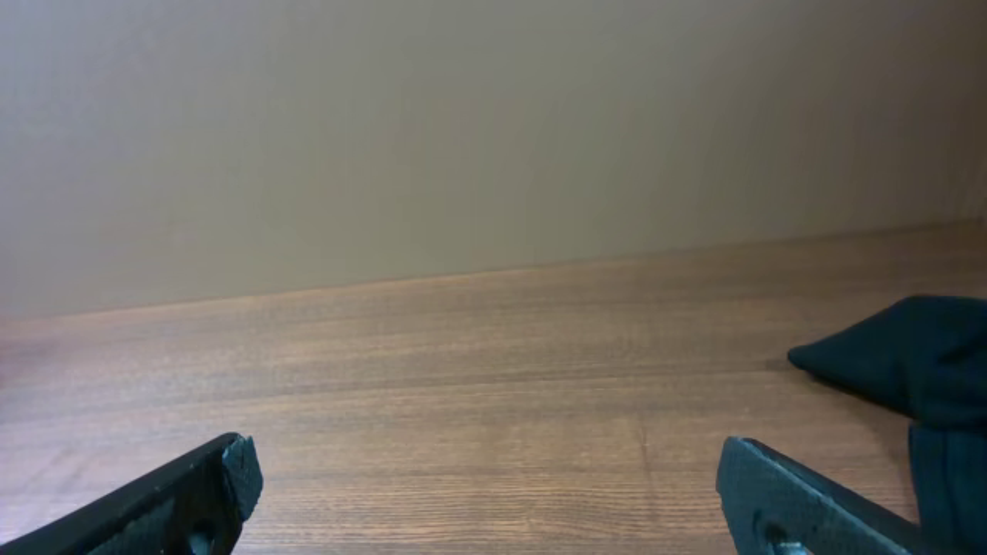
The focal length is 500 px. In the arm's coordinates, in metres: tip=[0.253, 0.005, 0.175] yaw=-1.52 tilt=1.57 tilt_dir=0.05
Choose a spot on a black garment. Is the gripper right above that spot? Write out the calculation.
Black garment: at (906, 359)
Spot straight below the gripper: below the image
Error right in the image ≈ 0.264 m
Error up in the image ≈ 0.213 m
Image right, in the arm's axes = (cos(yaw), sin(yaw)) = (cos(-1.52), sin(-1.52)) = (0.051, -0.999)
Image up, in the arm's axes = (-sin(yaw), cos(yaw)) = (0.999, 0.051)
Move = error right × image right + error up × image up = 0.264 × (0.051, -0.999) + 0.213 × (0.999, 0.051) = (0.226, -0.253) m
New position = tip + move = (0.253, 0.005) + (0.226, -0.253) = (0.479, -0.248) m
Distance to move = √(0.226² + (-0.253)²) = 0.339 m
Lined up (within 0.02 m)? 0.339 ≥ 0.02, so no
